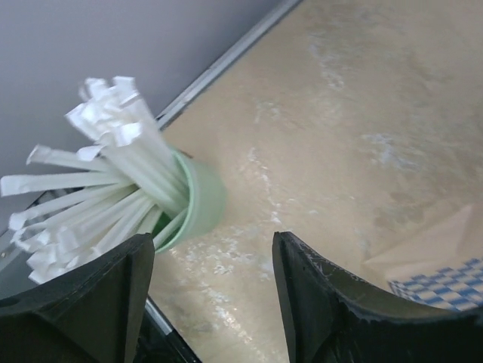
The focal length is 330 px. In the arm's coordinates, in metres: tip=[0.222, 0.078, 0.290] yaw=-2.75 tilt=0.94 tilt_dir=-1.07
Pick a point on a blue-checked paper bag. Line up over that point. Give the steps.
Blue-checked paper bag: pixel (469, 264)
Where the gripper would land: (254, 224)
Gap right in the picture ~ 0.194 m
Gap up in the picture ~ -0.030 m
Picture right, in the arm's axes = (cos(yaw), sin(yaw)) = (cos(-2.75), sin(-2.75)) = (-0.924, -0.382)
Picture up, in the arm's axes = (-sin(yaw), cos(yaw)) = (0.382, -0.924)
Move = gap right * picture right + gap up * picture up = 0.194 * (-0.924, -0.382) + (-0.030) * (0.382, -0.924) = (-0.191, -0.046) m
New position = tip + move = (0.222, 0.078) + (-0.191, -0.046) = (0.031, 0.032) m
Distance to move = sqrt((-0.191)**2 + (-0.046)**2) = 0.196 m
Lined up already (within 0.02 m)? 0.196 >= 0.02, so no
